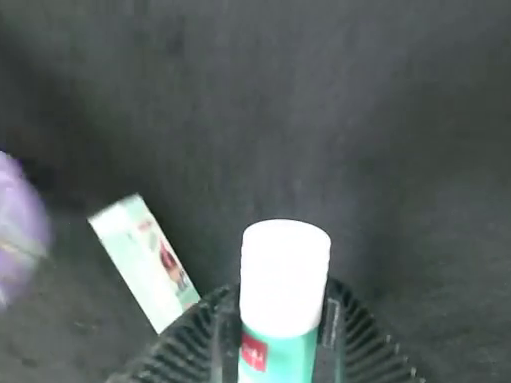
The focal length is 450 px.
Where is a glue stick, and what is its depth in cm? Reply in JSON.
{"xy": [277, 309], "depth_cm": 12.0}
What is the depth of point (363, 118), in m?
0.164
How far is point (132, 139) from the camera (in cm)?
18.1
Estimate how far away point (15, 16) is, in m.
0.174
